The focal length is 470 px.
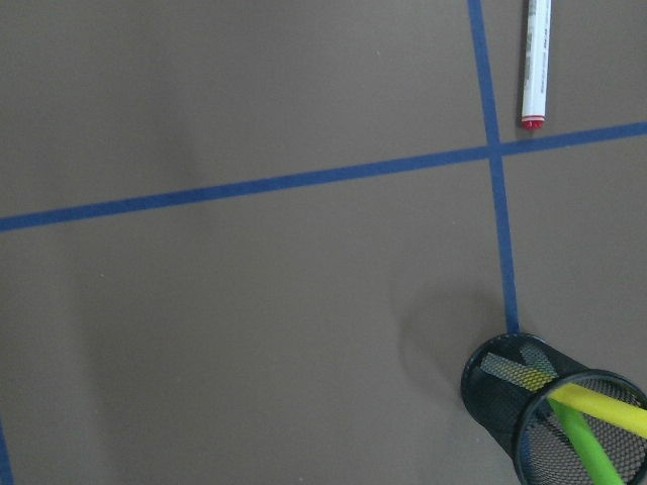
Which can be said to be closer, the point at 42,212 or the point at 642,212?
the point at 42,212

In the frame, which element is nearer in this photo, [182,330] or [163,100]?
[163,100]

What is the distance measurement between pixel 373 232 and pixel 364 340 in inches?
3.22

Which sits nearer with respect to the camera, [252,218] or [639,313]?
[252,218]

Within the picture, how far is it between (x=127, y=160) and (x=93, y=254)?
0.07 meters

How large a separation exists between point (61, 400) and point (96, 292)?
8.8 centimetres

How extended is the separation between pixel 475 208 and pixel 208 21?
23.1cm

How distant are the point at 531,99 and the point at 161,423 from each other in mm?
363

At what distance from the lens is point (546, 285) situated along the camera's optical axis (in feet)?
1.17

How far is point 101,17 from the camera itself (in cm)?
31.8

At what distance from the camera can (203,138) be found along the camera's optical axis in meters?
0.33

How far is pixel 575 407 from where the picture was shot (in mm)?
266

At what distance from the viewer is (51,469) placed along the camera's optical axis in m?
0.35

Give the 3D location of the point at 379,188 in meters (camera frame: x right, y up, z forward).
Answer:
(0.041, 0.041, 0.342)

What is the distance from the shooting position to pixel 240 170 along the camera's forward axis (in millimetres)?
335

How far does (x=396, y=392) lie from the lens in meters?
0.36

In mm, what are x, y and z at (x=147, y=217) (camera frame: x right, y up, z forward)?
(-126, 19, 335)

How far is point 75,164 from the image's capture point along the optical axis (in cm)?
32.8

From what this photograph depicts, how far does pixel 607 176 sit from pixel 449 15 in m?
0.17

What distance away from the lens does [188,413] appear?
0.35 meters

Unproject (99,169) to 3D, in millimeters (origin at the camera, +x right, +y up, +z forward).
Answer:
(-157, 53, 330)
